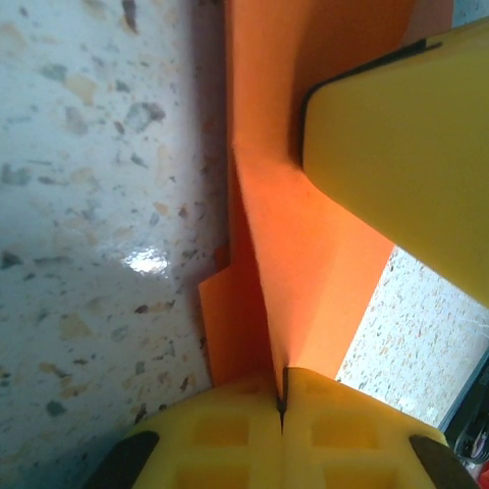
the thin bright orange paper sheet located at [295, 287] depth from viewpoint:
9 cm
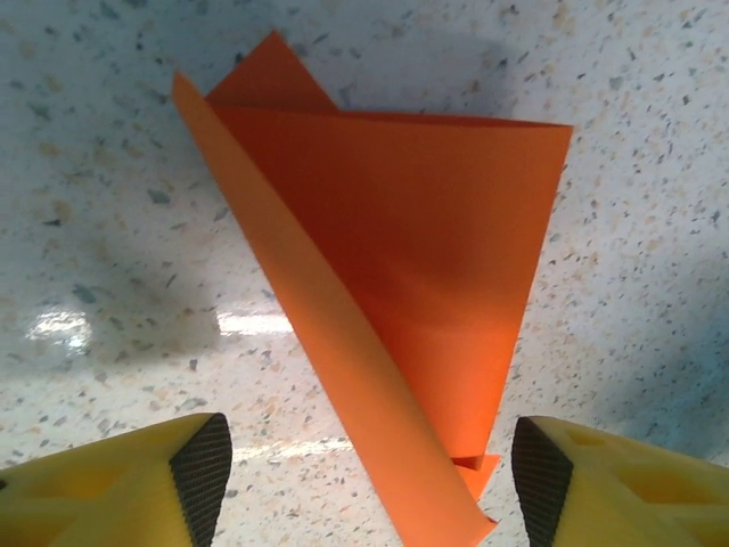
the thin bright orange paper sheet located at [393, 227] depth from viewpoint:
10 cm
